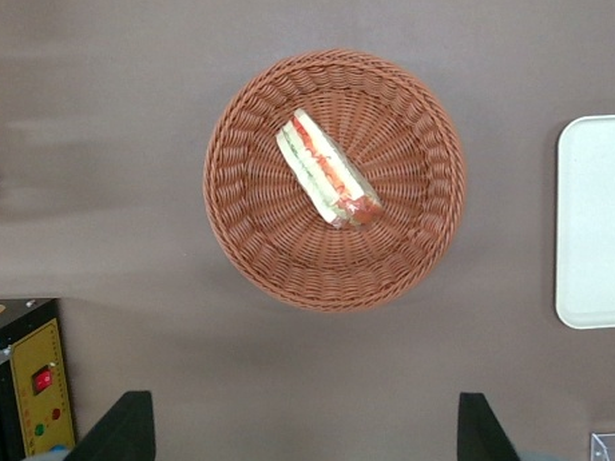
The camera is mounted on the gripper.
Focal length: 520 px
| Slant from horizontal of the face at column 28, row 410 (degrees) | 90° |
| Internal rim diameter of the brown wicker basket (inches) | 10.8 inches |
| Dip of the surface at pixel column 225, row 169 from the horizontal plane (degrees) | 58° |
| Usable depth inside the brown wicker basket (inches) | 1.8 inches |
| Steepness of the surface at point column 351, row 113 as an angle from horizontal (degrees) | 1° |
